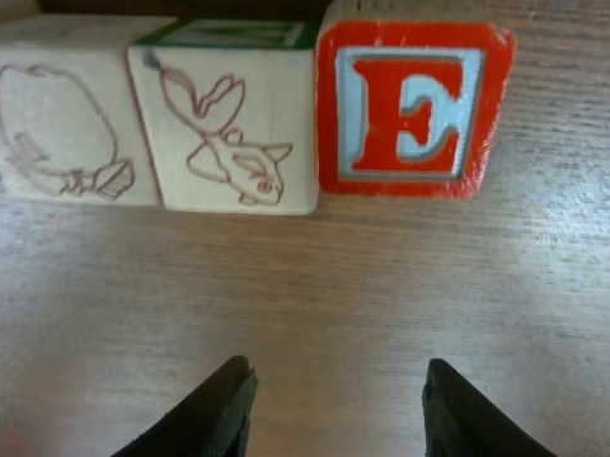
Cutting the print down the middle and keeping only the left piece, would you still have most of the red-marked block at 411,75?
no
If the red-marked block at 411,75 should be pushed toward the tan block at 221,71, do the fingers go on its right or left side in the camera image?
right
